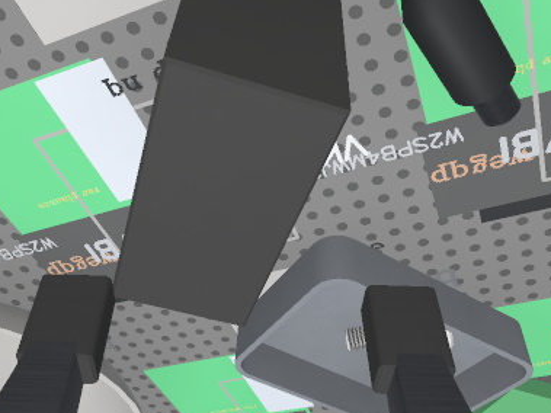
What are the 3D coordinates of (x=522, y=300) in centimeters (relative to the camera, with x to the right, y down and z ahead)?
(10.0, 3.8, 26.1)

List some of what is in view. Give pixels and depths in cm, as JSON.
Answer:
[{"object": "tray", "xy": [324, 320], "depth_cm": 27.0}, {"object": "plug", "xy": [460, 42], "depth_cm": 16.6}, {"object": "box", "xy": [236, 124], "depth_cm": 12.0}]

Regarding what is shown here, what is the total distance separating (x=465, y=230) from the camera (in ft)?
0.773

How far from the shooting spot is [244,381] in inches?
12.20

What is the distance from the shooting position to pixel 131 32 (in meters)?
0.186

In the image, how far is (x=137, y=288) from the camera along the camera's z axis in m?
0.154

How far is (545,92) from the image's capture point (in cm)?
19.6

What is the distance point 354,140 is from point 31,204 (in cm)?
12.1

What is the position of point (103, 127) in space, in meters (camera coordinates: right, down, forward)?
(-0.057, -0.026, 0.209)

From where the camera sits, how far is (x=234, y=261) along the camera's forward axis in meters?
0.146

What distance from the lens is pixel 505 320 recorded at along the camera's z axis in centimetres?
26.4

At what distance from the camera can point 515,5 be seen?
0.178 meters
